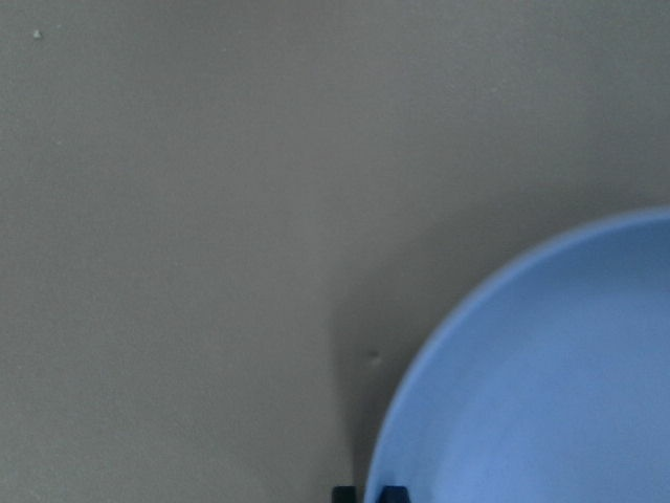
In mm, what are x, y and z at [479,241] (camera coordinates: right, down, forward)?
(50, -4, 169)

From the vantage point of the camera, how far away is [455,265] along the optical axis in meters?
0.168

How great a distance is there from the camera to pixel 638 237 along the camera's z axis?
0.156m

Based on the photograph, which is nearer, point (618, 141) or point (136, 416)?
point (136, 416)

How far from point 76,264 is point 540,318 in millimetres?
152

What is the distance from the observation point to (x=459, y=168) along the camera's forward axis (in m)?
0.170

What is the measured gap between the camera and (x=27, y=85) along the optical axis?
157mm

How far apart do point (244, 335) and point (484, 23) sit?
13.8 cm

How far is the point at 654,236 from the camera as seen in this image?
0.155 m

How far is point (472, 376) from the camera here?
161 millimetres

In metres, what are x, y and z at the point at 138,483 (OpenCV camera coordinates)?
(-0.062, 0.072, 0.154)

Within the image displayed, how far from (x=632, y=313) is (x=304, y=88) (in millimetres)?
134

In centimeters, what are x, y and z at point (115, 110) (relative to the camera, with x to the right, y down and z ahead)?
(-7.2, -4.7, 15.9)

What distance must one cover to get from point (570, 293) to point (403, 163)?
0.070 m

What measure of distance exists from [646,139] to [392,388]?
129mm

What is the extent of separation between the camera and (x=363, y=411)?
0.532 ft

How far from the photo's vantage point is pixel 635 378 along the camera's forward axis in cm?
16.5

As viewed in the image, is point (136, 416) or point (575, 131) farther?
point (575, 131)

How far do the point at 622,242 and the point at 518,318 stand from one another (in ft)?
0.133

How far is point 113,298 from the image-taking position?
15.6cm
